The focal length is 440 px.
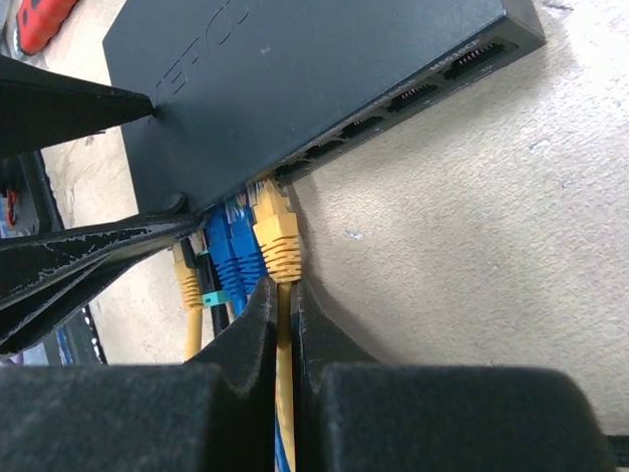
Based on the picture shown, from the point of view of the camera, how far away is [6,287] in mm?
102

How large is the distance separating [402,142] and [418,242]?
0.029 metres

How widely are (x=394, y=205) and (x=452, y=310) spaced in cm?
3.4

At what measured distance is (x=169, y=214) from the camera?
0.157 metres

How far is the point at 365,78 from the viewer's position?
0.341ft

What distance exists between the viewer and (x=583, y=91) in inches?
3.79

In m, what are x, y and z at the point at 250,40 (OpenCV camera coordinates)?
(-0.019, -0.058, 0.130)

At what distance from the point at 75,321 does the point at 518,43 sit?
0.342 metres

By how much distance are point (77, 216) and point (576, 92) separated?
31.8 cm

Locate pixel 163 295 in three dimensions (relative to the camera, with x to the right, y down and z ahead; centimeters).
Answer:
(-8.3, 3.3, 23.2)

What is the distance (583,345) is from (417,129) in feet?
0.220

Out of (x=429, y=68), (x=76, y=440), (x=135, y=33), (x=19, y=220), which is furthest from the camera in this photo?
(x=19, y=220)

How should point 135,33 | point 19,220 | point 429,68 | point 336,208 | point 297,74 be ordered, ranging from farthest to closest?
point 19,220 > point 135,33 > point 336,208 > point 297,74 > point 429,68

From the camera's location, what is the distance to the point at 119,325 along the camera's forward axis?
10.93 inches

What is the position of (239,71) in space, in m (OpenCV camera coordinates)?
(-0.024, -0.051, 0.134)

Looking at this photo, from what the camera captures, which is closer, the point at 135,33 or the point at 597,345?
the point at 597,345

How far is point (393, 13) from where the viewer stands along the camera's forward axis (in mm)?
98

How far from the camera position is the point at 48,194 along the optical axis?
0.348 m

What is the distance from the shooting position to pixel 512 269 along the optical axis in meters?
0.109

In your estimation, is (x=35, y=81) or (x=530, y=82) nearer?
(x=530, y=82)

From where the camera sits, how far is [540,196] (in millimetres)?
104

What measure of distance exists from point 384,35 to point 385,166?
40 mm

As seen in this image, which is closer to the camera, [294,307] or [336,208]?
[294,307]
